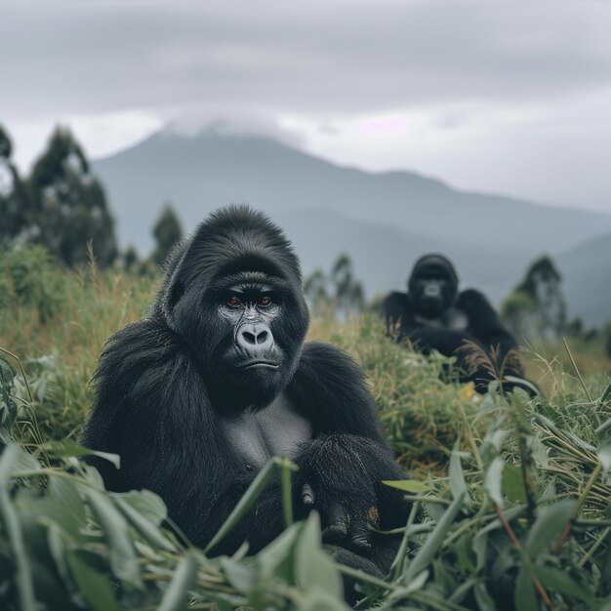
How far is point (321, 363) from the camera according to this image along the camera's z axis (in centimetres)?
425

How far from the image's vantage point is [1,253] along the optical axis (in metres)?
7.98

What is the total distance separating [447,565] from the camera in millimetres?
2516

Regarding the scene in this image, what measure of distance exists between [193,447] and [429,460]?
8.29 ft

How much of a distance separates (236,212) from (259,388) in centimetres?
80

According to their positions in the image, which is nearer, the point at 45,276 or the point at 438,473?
the point at 438,473

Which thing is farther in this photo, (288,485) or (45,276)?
(45,276)

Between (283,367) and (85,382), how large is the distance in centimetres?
222

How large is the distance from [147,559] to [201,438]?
1.35 m

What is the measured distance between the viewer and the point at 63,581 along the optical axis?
6.88ft

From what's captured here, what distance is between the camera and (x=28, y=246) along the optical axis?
892 cm

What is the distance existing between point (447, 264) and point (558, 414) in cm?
642

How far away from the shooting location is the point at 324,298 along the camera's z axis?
9922 mm

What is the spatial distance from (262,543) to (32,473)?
1231 millimetres

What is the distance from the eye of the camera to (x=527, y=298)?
2742cm

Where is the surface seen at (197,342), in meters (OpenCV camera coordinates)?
(-0.44, 0.15, 3.73)

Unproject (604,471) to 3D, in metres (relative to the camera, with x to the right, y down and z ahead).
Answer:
(0.87, 0.48, 2.67)

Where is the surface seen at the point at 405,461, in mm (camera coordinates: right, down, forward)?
(620, 964, 5695)

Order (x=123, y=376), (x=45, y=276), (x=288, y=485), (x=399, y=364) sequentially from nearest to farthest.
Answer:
(x=288, y=485), (x=123, y=376), (x=399, y=364), (x=45, y=276)

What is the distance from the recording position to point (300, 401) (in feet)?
13.7

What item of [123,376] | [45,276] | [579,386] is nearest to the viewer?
[123,376]

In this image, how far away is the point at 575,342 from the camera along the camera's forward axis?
70.9 feet

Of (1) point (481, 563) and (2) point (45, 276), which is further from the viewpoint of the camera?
(2) point (45, 276)
